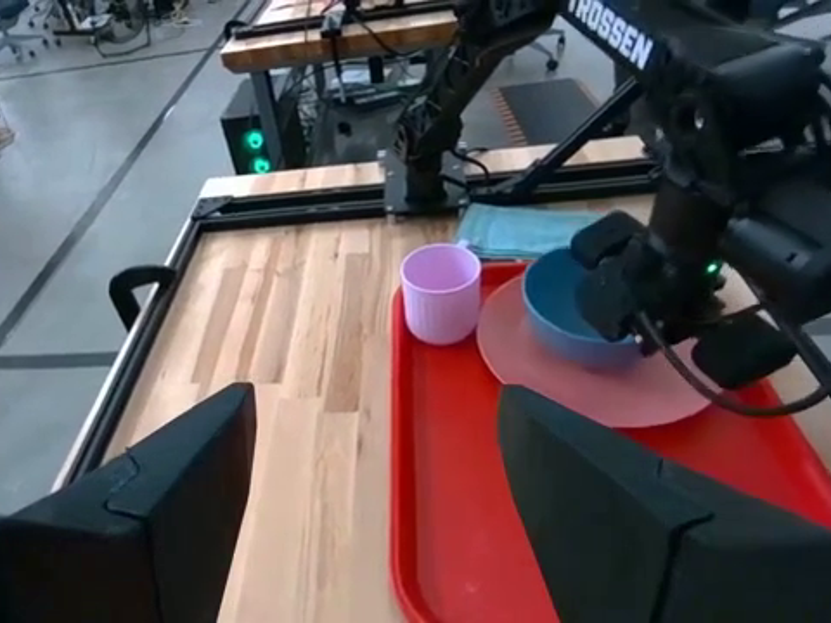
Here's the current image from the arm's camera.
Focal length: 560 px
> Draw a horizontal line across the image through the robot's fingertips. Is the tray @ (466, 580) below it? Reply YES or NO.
YES
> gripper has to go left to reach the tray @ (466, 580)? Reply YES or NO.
NO
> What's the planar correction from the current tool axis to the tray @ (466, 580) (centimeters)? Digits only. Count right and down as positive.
9.7, 30.5
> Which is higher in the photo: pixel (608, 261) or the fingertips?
pixel (608, 261)
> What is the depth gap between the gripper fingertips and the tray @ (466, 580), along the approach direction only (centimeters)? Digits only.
26.0
